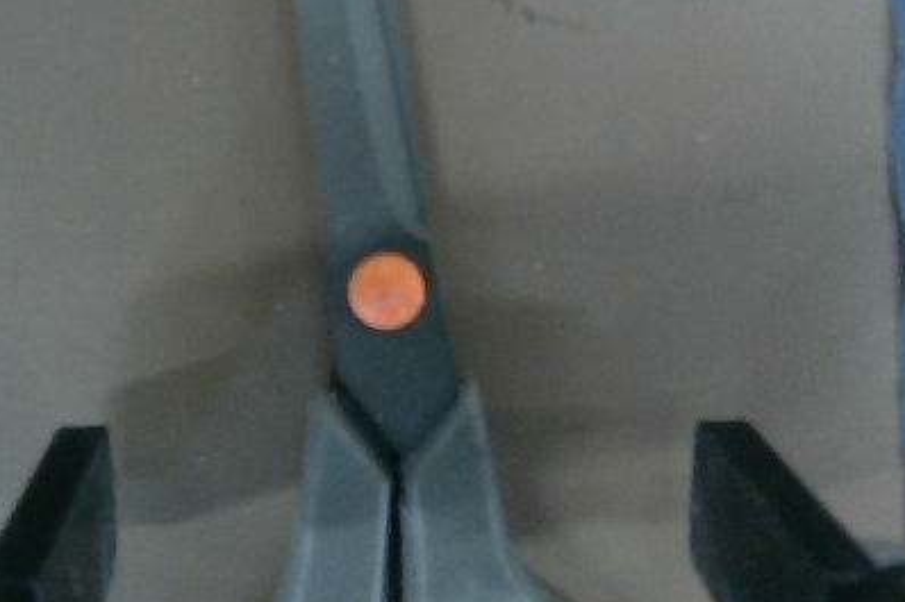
Getting the TCP in line with the scissors near column 408, row 600 takes 0.1cm to the right and 0.6cm down.
